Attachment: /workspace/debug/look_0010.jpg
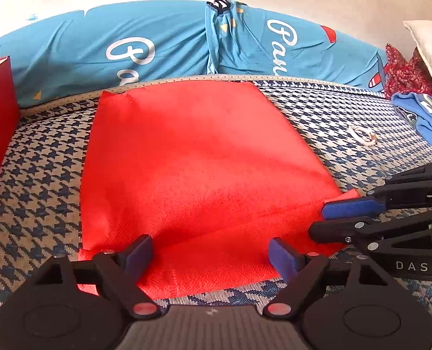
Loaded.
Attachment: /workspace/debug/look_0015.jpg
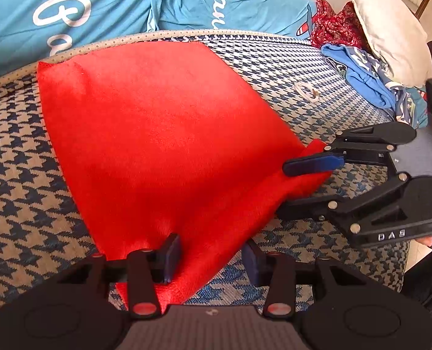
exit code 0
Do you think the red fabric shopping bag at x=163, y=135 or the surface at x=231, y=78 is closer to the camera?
red fabric shopping bag at x=163, y=135
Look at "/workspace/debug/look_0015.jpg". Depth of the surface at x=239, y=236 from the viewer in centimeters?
15.3
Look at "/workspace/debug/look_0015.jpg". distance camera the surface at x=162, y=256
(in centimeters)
11.1
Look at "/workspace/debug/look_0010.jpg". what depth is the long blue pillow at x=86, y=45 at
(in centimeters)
29.3
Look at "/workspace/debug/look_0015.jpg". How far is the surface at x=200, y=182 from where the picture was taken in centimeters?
17.8
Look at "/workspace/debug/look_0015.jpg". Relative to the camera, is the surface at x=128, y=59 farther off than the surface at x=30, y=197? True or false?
true
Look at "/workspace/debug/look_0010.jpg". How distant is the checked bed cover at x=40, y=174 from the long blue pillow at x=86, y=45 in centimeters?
23.9
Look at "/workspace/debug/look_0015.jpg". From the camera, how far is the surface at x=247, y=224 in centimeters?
16.0
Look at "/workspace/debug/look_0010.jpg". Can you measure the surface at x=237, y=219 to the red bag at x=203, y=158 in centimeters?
7.2
